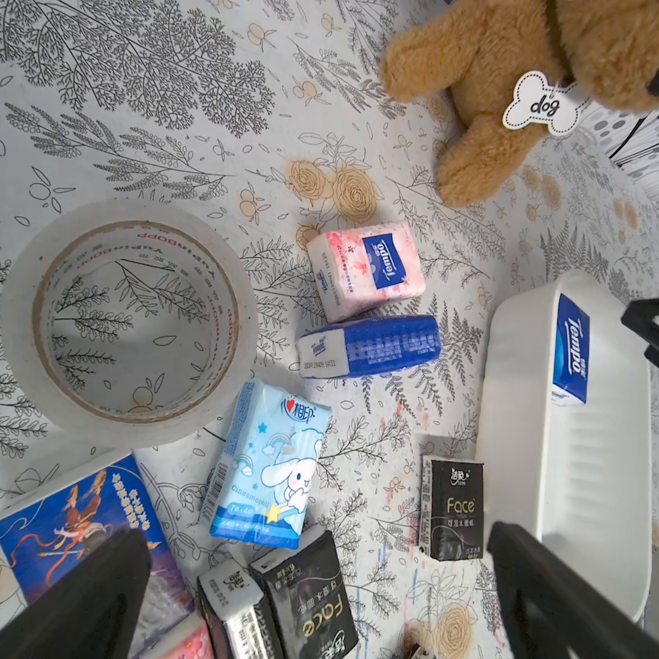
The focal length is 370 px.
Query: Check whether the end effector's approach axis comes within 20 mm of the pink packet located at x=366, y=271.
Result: No.
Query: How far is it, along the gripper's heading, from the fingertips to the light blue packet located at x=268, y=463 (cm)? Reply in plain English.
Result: To be level with the light blue packet located at x=268, y=463, the gripper must still advance 7.8 cm.
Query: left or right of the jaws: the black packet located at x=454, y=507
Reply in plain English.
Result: Relative to the end effector, the black packet located at x=454, y=507 falls on the right.
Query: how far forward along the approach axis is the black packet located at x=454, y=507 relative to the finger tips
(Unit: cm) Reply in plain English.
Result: The approach-axis offset between the TCP and the black packet located at x=454, y=507 is 11.6 cm.
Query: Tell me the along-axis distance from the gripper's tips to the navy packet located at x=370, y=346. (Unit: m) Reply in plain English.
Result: Only counting the approach direction, the navy packet located at x=370, y=346 is forward of the fingertip plane by 0.117 m.
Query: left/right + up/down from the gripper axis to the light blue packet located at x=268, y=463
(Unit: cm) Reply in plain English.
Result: In the gripper's own frame, pointing the fingers straight at the light blue packet located at x=268, y=463 calls for a shift of 2.2 cm to the left and 5.3 cm down.
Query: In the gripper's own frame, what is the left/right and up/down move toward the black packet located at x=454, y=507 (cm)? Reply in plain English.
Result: The in-plane displacement from the gripper axis to the black packet located at x=454, y=507 amounts to 9.9 cm to the right and 13.0 cm down.
